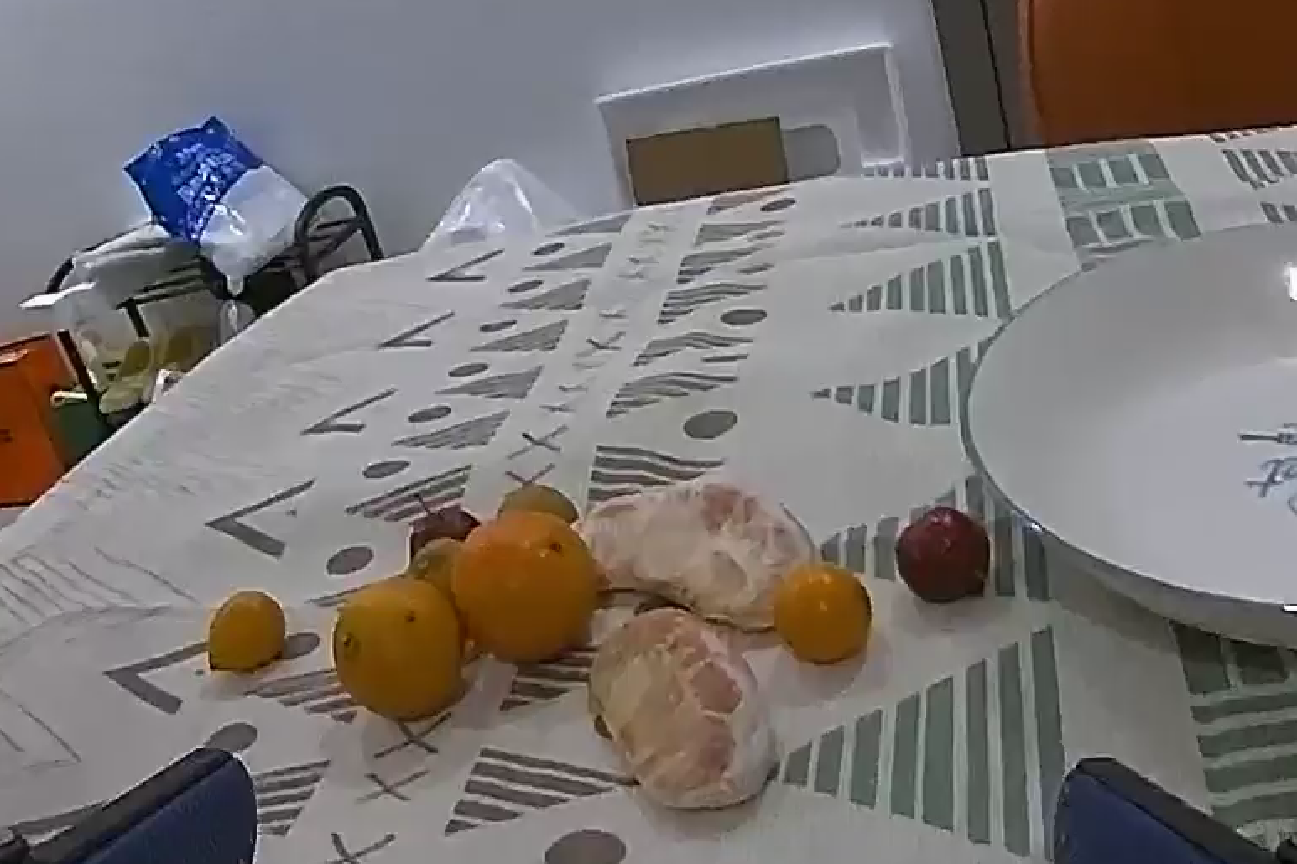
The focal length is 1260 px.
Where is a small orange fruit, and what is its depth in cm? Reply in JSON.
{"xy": [524, 571], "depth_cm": 34.4}
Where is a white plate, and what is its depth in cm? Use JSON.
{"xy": [1287, 435], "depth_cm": 33.9}
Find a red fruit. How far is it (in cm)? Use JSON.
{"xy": [943, 556], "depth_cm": 32.1}
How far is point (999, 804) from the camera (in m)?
0.261
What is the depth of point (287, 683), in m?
0.379
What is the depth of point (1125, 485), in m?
0.340
